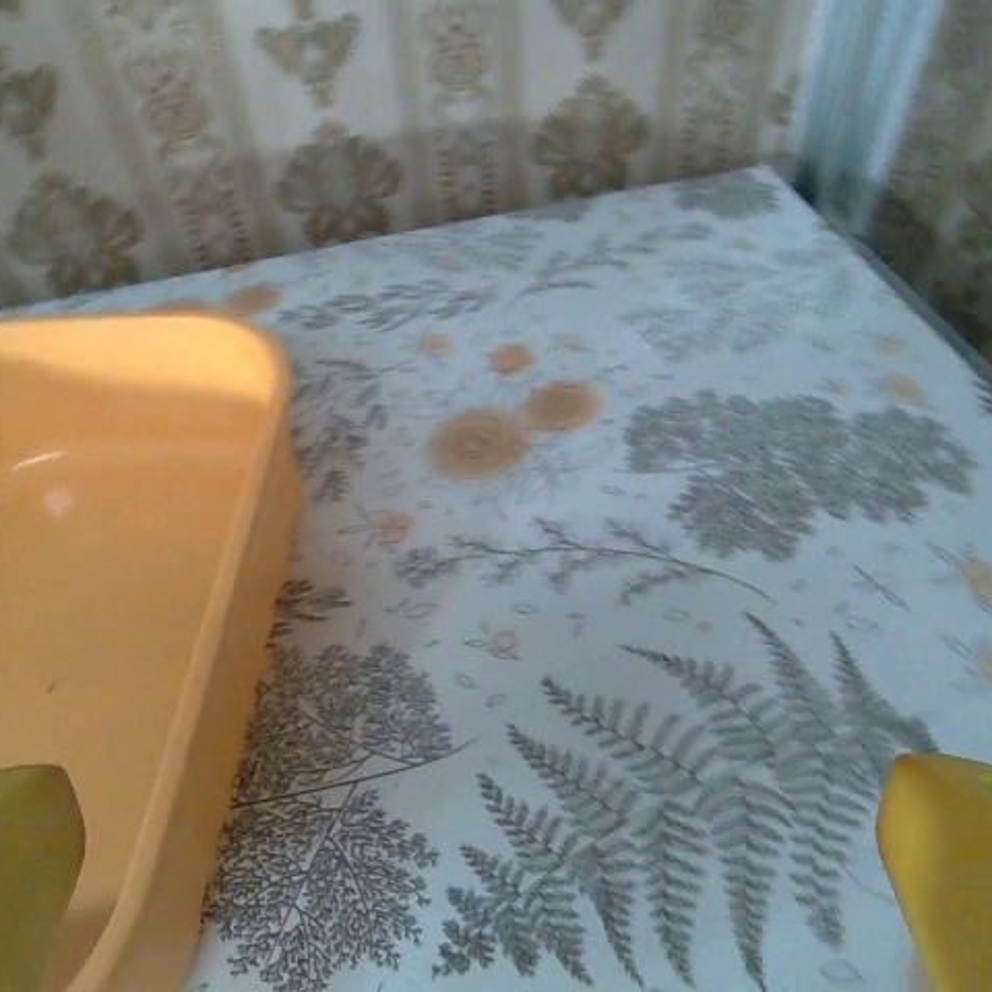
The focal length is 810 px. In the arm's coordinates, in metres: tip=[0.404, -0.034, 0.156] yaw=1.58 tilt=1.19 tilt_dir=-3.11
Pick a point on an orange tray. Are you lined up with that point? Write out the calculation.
Orange tray: pixel (54, 505)
Where the gripper would land if it went straight down: below the picture
Offset right in the picture ≈ -0.175 m
Offset up in the picture ≈ 0.181 m
Picture right, in the arm's axes = (cos(yaw), sin(yaw)) = (cos(1.58), sin(1.58)) = (-0.009, 1.000)
Picture up, in the arm's axes = (-sin(yaw), cos(yaw)) = (-1.000, -0.009)
Move = offset right × picture right + offset up × picture up = -0.175 × (-0.009, 1.000) + 0.181 × (-1.000, -0.009) = (-0.179, -0.177) m
New position = tip + move = (0.404, -0.034) + (-0.179, -0.177) = (0.225, -0.211) m
Length of the move = √((-0.179)² + (-0.177)²) = 0.252 m
Lined up (within 0.02 m)? 0.252 ≥ 0.02, so no
